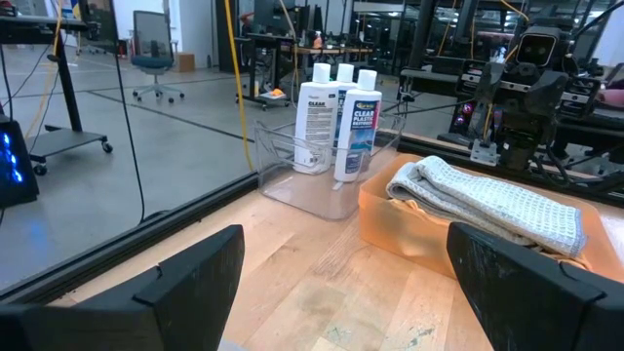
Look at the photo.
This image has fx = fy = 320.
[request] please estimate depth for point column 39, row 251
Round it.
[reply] 1.5m
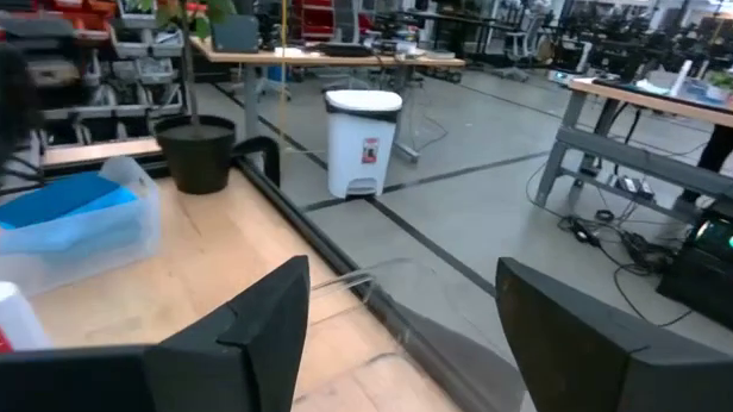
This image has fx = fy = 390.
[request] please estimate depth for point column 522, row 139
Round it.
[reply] 3.9m
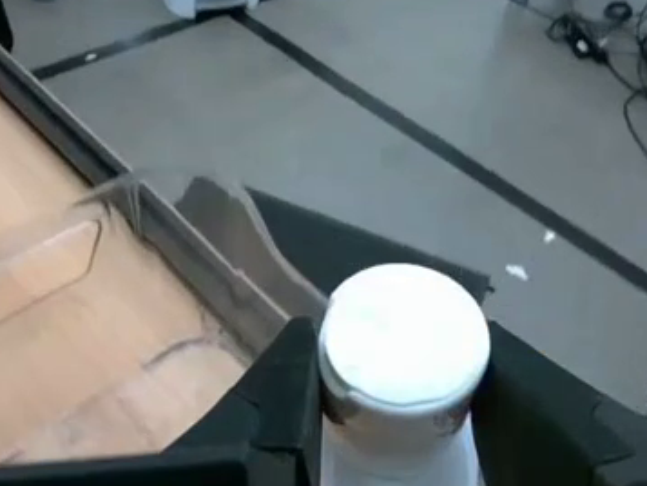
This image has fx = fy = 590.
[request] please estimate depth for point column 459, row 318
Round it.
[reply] 0.1m
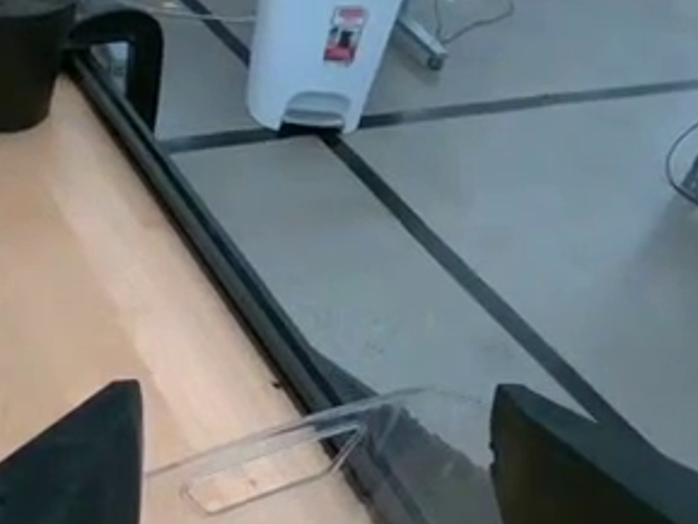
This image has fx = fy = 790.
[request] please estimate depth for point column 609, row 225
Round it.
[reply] 2.4m
